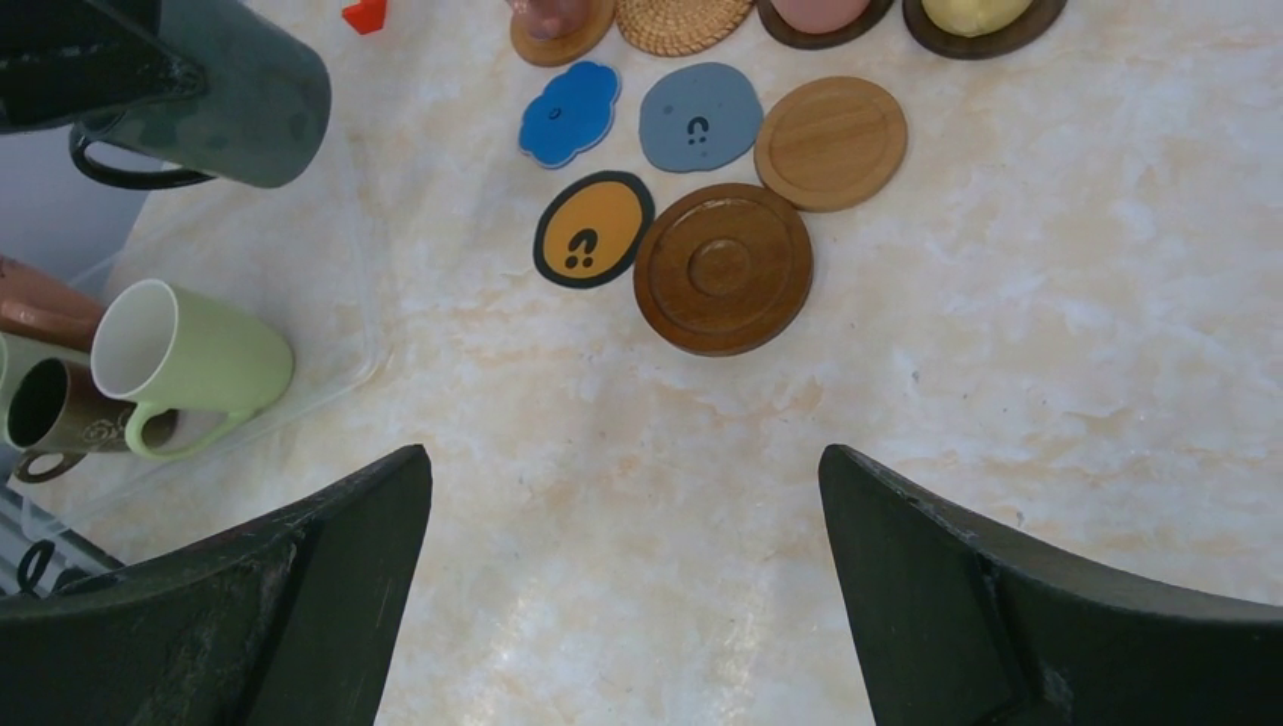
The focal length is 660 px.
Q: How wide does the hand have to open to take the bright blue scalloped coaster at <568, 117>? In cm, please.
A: 8.8 cm.
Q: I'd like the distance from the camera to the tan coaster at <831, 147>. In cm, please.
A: 39.4 cm.
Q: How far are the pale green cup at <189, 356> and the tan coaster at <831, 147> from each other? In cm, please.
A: 42.8 cm.
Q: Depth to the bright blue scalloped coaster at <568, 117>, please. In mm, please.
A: 478 mm.
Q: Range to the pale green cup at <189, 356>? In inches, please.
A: 16.6 in.
